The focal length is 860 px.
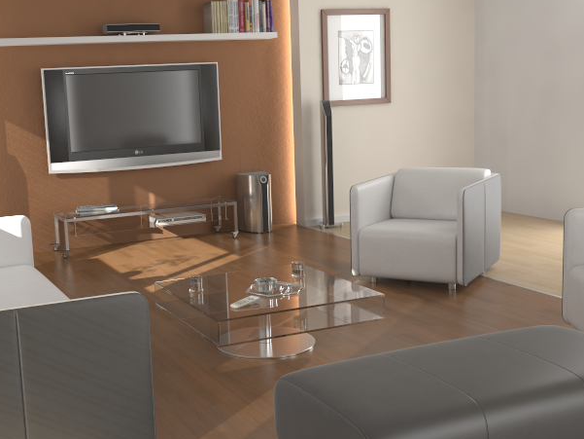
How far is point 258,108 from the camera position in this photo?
8084 mm

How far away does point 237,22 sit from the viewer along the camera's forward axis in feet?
25.3

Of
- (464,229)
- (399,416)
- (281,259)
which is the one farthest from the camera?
(281,259)

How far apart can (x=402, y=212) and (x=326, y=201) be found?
1906 millimetres

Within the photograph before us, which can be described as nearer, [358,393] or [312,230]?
[358,393]

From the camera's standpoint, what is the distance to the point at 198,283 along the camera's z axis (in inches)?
175

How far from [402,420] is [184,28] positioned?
222 inches

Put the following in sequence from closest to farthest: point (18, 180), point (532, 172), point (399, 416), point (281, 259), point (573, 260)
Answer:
point (399, 416)
point (573, 260)
point (281, 259)
point (18, 180)
point (532, 172)

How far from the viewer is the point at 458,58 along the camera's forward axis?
8.75 meters

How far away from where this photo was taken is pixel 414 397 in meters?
2.81

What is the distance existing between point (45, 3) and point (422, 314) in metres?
4.17

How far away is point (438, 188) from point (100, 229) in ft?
9.57

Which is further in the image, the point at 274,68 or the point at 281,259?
the point at 274,68

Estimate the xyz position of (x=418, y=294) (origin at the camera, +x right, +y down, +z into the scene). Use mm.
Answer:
(789, 471, 5522)

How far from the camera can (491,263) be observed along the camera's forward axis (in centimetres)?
602

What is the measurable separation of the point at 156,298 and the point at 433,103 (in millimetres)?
4796

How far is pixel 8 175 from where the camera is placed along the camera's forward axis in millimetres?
7083

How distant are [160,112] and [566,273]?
4.12 m

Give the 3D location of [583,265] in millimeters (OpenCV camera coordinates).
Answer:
(1459, 230, 4498)

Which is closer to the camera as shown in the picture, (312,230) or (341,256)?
(341,256)

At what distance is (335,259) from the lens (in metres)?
6.64

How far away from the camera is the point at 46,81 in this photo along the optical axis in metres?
7.04

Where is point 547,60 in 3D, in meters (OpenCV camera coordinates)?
(2.28, -1.42, 7.99)
